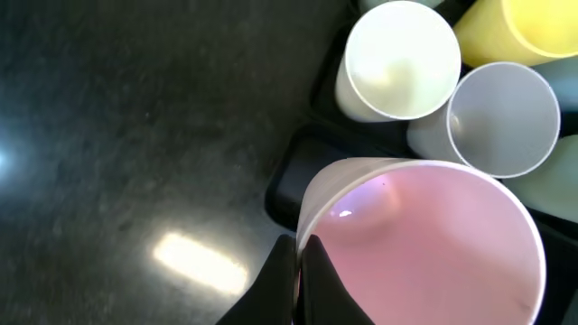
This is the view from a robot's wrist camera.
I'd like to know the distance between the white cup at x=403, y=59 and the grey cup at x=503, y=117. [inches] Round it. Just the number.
4
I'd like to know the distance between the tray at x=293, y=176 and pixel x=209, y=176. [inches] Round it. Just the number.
3
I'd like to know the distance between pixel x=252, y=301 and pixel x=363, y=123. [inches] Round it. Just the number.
9
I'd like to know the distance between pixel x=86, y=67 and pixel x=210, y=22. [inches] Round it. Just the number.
5
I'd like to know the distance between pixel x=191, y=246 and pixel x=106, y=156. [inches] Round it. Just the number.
4
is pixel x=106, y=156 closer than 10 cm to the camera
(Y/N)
N
